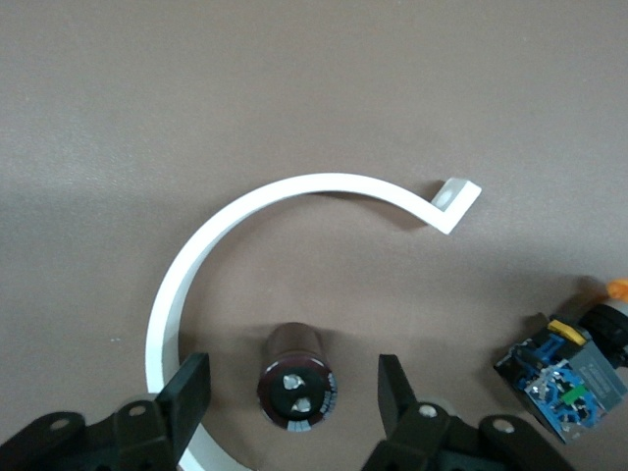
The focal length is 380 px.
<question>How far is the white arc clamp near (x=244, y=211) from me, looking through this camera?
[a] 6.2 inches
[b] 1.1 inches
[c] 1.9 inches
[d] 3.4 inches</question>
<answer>a</answer>
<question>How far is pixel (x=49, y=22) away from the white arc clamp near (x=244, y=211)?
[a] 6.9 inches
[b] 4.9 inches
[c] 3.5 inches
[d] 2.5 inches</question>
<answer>b</answer>
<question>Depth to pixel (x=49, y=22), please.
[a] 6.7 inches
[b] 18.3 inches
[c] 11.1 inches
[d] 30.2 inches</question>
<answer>a</answer>
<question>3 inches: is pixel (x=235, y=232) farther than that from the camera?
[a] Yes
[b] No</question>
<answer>a</answer>
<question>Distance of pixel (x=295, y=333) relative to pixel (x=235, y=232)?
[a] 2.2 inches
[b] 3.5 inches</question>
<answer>a</answer>
